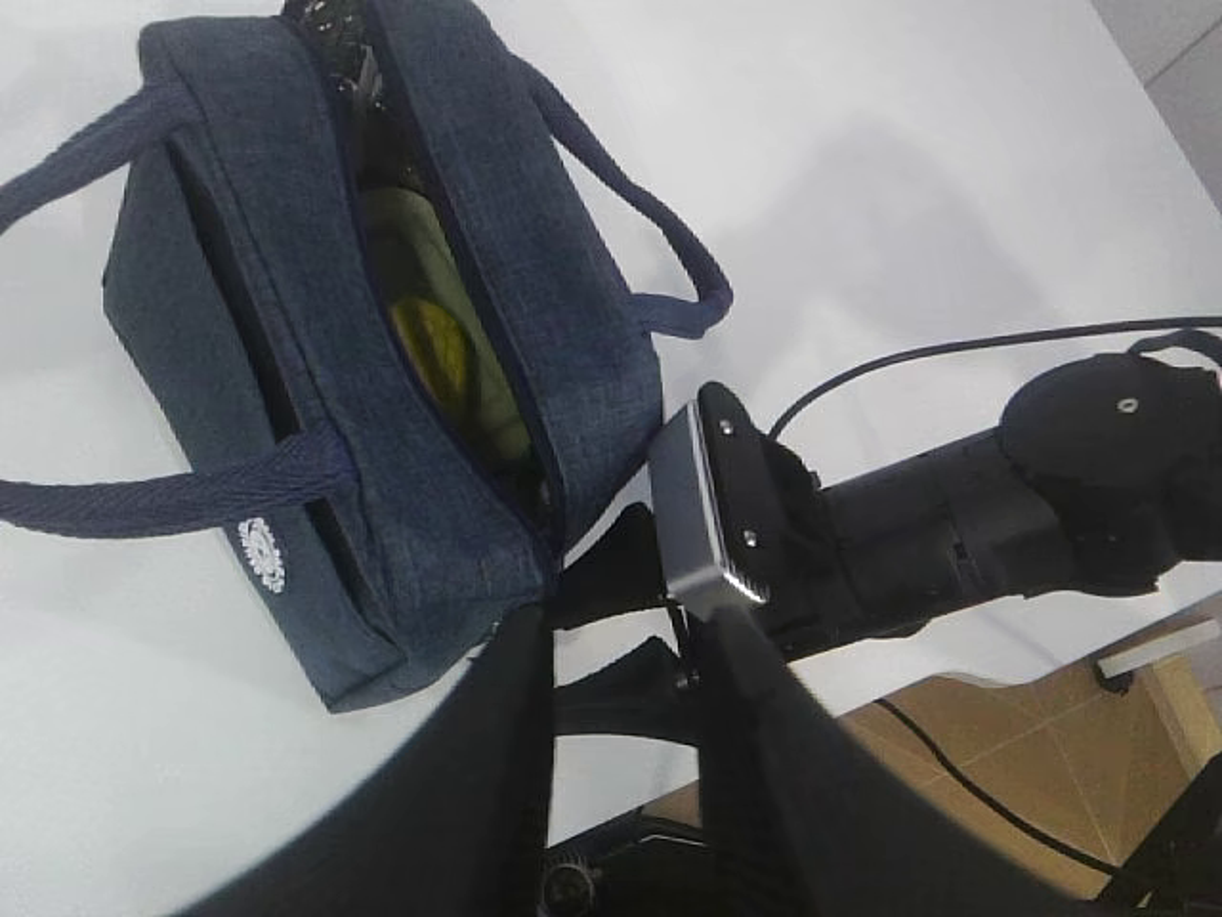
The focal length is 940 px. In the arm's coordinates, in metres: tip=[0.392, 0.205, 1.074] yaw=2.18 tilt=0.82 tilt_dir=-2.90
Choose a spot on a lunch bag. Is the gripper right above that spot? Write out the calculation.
Lunch bag: pixel (363, 363)
Going straight down, the gripper lands at: (349, 776)
Offset right in the picture ≈ -0.027 m
Offset up in the picture ≈ 0.104 m
Picture right, in the arm's axes = (cos(yaw), sin(yaw)) = (cos(2.18), sin(2.18)) = (-0.572, 0.820)
Picture up, in the arm's axes = (-sin(yaw), cos(yaw)) = (-0.820, -0.572)
Move = offset right × picture right + offset up × picture up = -0.027 × (-0.572, 0.820) + 0.104 × (-0.820, -0.572) = (-0.070, -0.082) m
New position = tip + move = (0.392, 0.205) + (-0.070, -0.082) = (0.322, 0.123) m
Length of the move = √((-0.070)² + (-0.082)²) = 0.108 m
Lined up (within 0.02 m)? 0.108 ≥ 0.02, so no
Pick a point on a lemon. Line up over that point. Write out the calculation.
Lemon: pixel (438, 348)
Going straight down, the gripper lands at: (349, 776)
Offset right in the picture ≈ 0.005 m
Offset up in the picture ≈ 0.151 m
Picture right, in the arm's axes = (cos(yaw), sin(yaw)) = (cos(2.18), sin(2.18)) = (-0.572, 0.820)
Picture up, in the arm's axes = (-sin(yaw), cos(yaw)) = (-0.820, -0.572)
Move = offset right × picture right + offset up × picture up = 0.005 × (-0.572, 0.820) + 0.151 × (-0.820, -0.572) = (-0.127, -0.082) m
New position = tip + move = (0.392, 0.205) + (-0.127, -0.082) = (0.265, 0.123) m
Length of the move = √((-0.127)² + (-0.082)²) = 0.151 m
Lined up to begin with (within 0.02 m)? 0.151 ≥ 0.02, so no
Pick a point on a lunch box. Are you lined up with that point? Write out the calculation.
Lunch box: pixel (411, 241)
Going straight down, the gripper lands at: (349, 776)
Offset right in the picture ≈ -0.008 m, ignoring height (the point only appears right of the landing spot because of the viewpoint)
Offset up in the picture ≈ 0.204 m
Picture right, in the arm's axes = (cos(yaw), sin(yaw)) = (cos(2.18), sin(2.18)) = (-0.572, 0.820)
Picture up, in the arm's axes = (-sin(yaw), cos(yaw)) = (-0.820, -0.572)
Move = offset right × picture right + offset up × picture up = -0.008 × (-0.572, 0.820) + 0.204 × (-0.820, -0.572) = (-0.163, -0.123) m
New position = tip + move = (0.392, 0.205) + (-0.163, -0.123) = (0.229, 0.082) m
Length of the move = √((-0.163)² + (-0.123)²) = 0.204 m
Lined up (within 0.02 m)? 0.204 ≥ 0.02, so no
